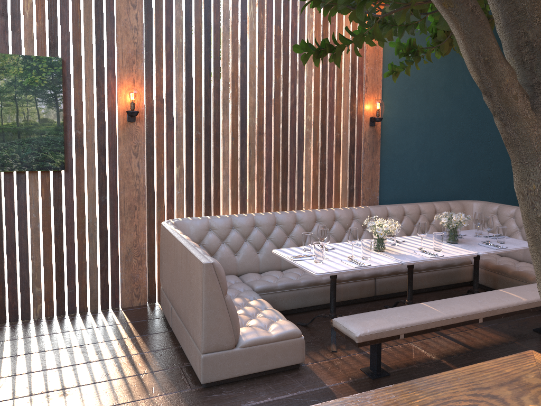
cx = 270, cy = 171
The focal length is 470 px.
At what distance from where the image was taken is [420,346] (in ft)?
12.3

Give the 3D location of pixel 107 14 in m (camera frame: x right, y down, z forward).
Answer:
(-1.49, -1.44, 4.28)

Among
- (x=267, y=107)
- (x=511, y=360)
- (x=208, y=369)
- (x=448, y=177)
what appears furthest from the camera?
(x=448, y=177)

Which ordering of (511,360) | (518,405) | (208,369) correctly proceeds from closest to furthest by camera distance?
(518,405) → (511,360) → (208,369)

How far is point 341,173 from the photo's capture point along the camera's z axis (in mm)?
5422

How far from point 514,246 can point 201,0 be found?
3.79 m

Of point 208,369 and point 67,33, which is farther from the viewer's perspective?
point 67,33

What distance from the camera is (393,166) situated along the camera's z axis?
18.9 feet

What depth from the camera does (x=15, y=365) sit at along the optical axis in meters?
3.38

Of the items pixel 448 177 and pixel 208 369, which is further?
pixel 448 177

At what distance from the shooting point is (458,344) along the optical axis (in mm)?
3787

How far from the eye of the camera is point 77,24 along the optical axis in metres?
4.19

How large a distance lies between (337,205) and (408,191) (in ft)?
3.53

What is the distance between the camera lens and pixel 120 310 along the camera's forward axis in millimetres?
4470

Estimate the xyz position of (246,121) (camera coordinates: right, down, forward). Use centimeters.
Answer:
(-25, -53, 490)

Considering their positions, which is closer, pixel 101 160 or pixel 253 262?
pixel 101 160

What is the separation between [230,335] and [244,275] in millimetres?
1501

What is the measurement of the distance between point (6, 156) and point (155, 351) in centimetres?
207

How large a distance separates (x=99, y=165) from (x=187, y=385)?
2188 mm

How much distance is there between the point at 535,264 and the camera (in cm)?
42

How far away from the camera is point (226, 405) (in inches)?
114

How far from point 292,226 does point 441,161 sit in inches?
93.8

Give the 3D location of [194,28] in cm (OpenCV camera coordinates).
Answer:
(-75, -141, 461)
